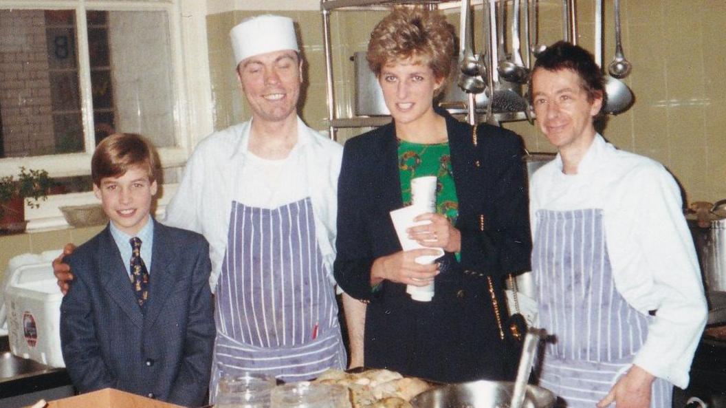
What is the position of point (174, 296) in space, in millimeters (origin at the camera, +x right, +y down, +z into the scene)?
(-508, 249, 2240)

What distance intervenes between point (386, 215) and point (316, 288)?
31 cm

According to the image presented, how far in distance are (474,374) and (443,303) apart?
0.62 ft

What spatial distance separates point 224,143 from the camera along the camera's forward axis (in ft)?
7.75

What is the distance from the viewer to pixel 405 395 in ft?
5.25

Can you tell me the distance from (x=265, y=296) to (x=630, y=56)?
1.78 m

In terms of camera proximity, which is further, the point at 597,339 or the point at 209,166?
the point at 209,166

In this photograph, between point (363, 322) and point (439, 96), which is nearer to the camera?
point (363, 322)

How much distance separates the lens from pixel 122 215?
2295mm

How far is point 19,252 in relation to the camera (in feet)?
10.9

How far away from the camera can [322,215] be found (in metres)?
2.25

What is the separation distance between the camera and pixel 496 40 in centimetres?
300

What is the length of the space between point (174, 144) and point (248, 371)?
1.98 metres

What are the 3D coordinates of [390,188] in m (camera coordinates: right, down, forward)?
(0.07, -0.04, 2.05)

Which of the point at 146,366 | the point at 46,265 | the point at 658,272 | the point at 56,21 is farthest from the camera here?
the point at 56,21

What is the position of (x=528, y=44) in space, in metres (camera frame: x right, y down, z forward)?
(0.61, -0.59, 3.06)

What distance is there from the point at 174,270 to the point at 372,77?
138 cm

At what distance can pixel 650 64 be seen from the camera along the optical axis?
3.09 m

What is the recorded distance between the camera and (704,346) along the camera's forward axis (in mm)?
2479

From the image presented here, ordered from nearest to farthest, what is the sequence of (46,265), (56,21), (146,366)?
(146,366) → (46,265) → (56,21)

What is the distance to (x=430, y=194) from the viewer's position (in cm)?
177

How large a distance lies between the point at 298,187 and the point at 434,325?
550 mm

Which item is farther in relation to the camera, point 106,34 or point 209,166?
point 106,34
